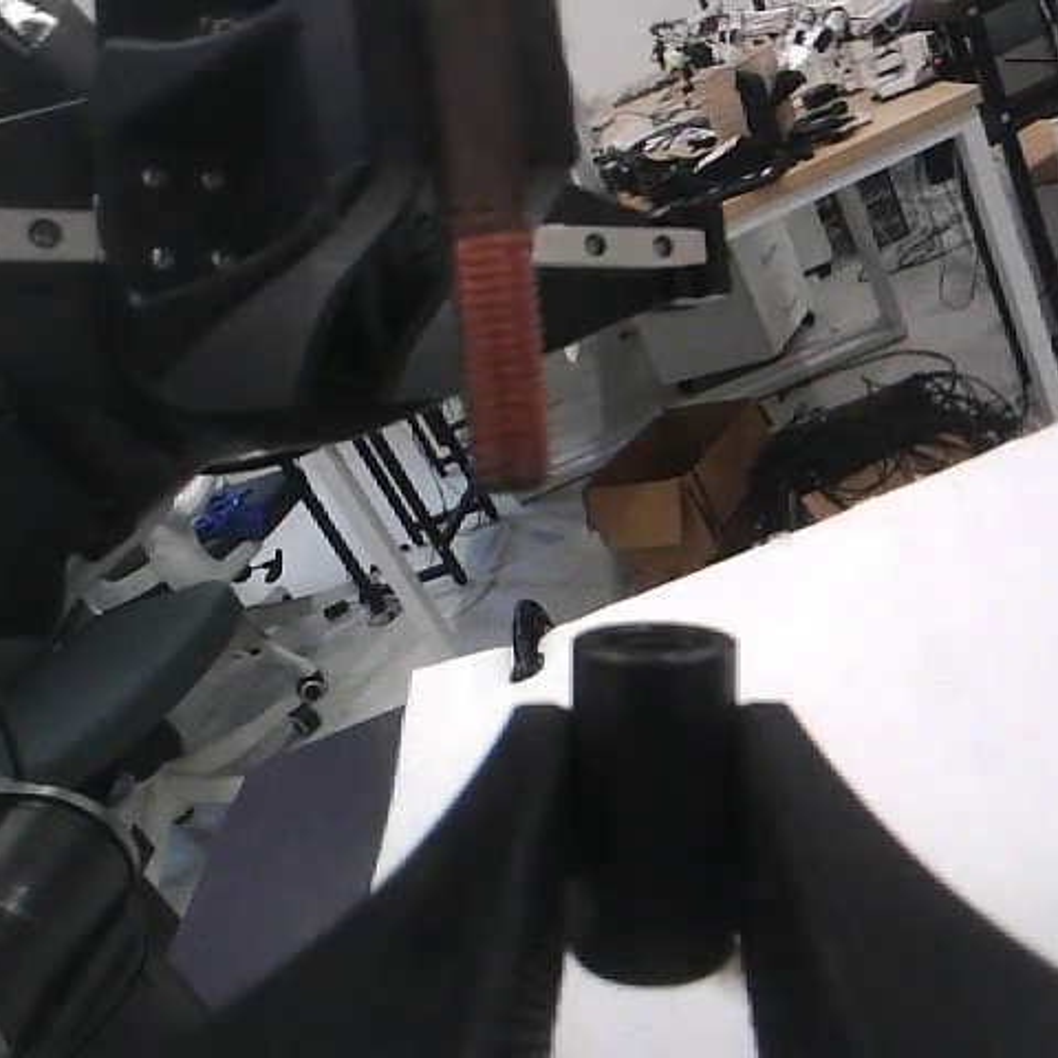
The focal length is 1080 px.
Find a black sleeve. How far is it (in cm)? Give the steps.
Position in the image: (653, 805)
Endpoints: (656, 624), (660, 986)
Apparent span = sqrt((660 - 656)^2 + (986 - 624)^2) = 362 px
Physical span: about 3.4 cm
Depth = focal length * physical span / apparent span = 1080 * 3.4 / 362 = 10.1 cm
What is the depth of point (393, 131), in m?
0.112
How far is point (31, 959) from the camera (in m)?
0.366
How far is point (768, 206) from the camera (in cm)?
167.7
